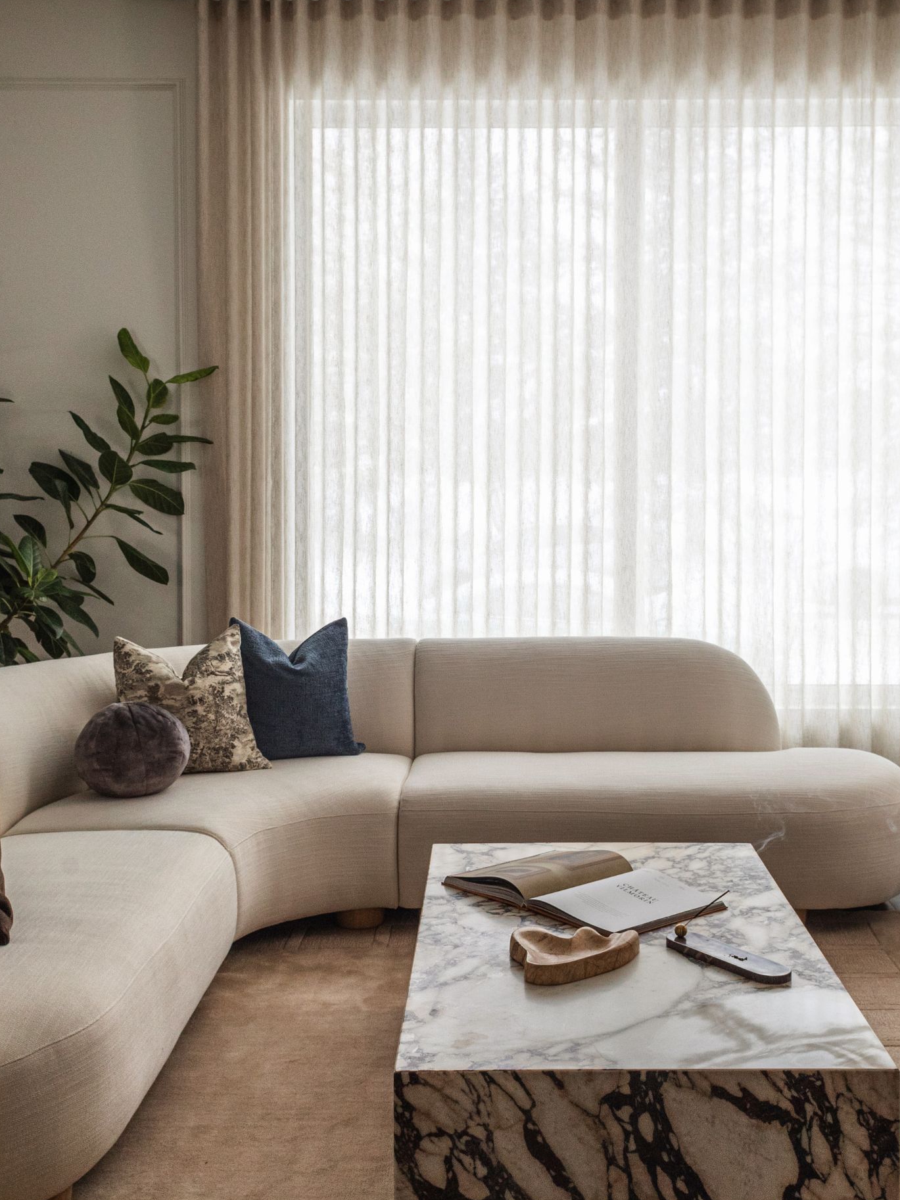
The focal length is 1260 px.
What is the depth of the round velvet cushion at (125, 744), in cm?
325.2
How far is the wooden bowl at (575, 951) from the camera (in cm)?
206.6
